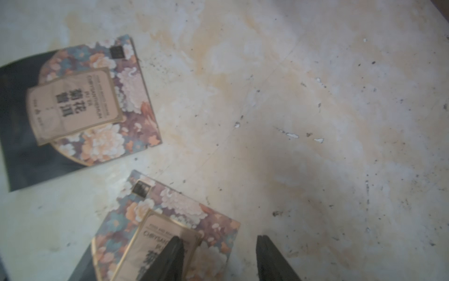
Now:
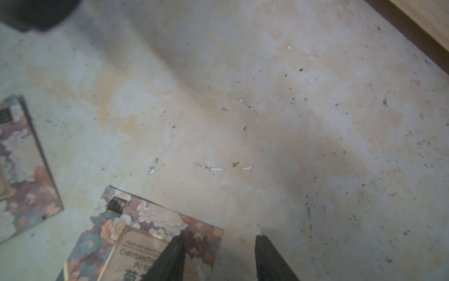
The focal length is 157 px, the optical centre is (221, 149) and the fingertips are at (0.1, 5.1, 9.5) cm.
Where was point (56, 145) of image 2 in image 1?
[158, 87]
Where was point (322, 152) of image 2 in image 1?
[384, 139]
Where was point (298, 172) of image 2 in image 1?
[362, 153]
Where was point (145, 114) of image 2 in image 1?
[234, 75]
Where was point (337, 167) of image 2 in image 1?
[396, 155]
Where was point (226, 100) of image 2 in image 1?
[305, 76]
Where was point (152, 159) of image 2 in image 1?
[238, 115]
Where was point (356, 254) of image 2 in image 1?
[405, 233]
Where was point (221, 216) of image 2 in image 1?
[292, 176]
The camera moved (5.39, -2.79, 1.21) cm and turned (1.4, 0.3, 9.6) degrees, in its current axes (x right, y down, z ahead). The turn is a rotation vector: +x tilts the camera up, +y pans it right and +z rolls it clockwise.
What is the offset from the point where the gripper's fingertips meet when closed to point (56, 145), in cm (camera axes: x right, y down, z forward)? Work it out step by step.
In image 1: (158, 87)
Lens distortion: small
Without the rotation = (158, 87) rotated by (-1.4, -0.3, -9.6) degrees = (148, 103)
Disparity in x = 148 − 56 = 92 px
Pixels from centre = 148 − 221 = -73 px
Depth = (focal length × move right − pixels from centre × move ahead) ÷ disparity = (157 × 5.39 − (-73) × 1.21) ÷ 92 = (846.23 − (-88.33)) ÷ 92 = 934.56 ÷ 92 = 10.2 cm
Right of the camera = (x − centre x) × depth ÷ focal length = (56 − 221) × 10.2 ÷ 157 = -10.7 cm
Down from the camera = (y − centre y) × depth ÷ focal length = (145 − 149) × 10.2 ÷ 157 = -0.3 cm
Offset = (right, down, depth) − fingertips = (-10.7, -0.3, 10.2) − (0.1, 5.1, 9.5) = (-10.8, -5.4, 0.7) cm
Between the fingers? no
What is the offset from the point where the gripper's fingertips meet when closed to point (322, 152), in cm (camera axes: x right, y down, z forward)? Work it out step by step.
In image 1: (384, 139)
Lens distortion: small
Without the rotation = (384, 139) rotated by (-1.4, -0.3, -9.6) degrees = (378, 116)
Disparity in x = 378 − 322 = 56 px
Pixels from centre = 378 − 221 = 157 px
Depth = (focal length × move right − pixels from centre × move ahead) ÷ disparity = (157 × 5.39 − 157 × 1.21) ÷ 56 = (846.23 − 189.97) ÷ 56 = 656.26 ÷ 56 = 11.7 cm
Right of the camera = (x − centre x) × depth ÷ focal length = (322 − 221) × 11.7 ÷ 157 = 7.5 cm
Down from the camera = (y − centre y) × depth ÷ focal length = (152 − 149) × 11.7 ÷ 157 = 0.2 cm
Offset = (right, down, depth) − fingertips = (7.5, 0.2, 11.7) − (0.1, 5.1, 9.5) = (7.4, -4.9, 2.2) cm
Between the fingers? no
